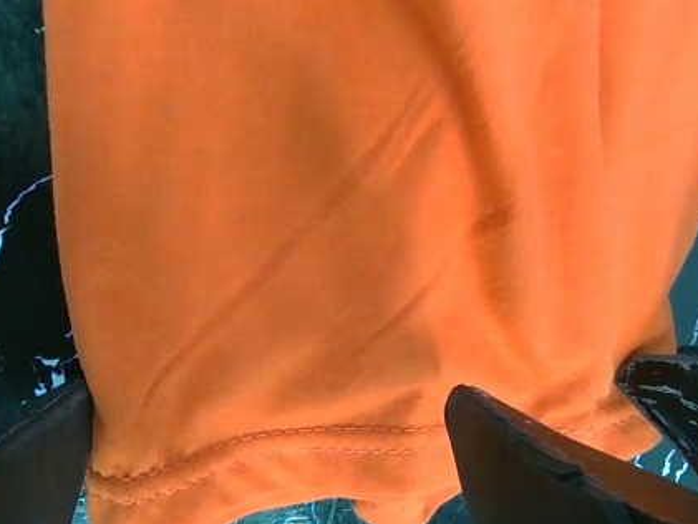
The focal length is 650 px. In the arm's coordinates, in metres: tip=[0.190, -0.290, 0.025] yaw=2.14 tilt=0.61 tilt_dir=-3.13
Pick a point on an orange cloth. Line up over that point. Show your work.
Orange cloth: pixel (380, 166)
Going straight down, the gripper lands at: (257, 394)
Error right in the image: about 0.028 m
Error up in the image: about 0.052 m
Image right, in the arm's axes = (cos(yaw), sin(yaw)) = (cos(2.14), sin(2.14)) = (-0.539, 0.842)
Image up, in the arm's axes = (-sin(yaw), cos(yaw)) = (-0.842, -0.539)
Move = error right * image right + error up * image up = 0.028 * (-0.539, 0.842) + 0.052 * (-0.842, -0.539) = (-0.059, -0.004) m
New position = tip + move = (0.190, -0.290) + (-0.059, -0.004) = (0.131, -0.294) m
Distance to move = sqrt((-0.059)^2 + (-0.004)^2) = 0.059 m
Already lined up (within 0.02 m)? 0.059 >= 0.02, so no
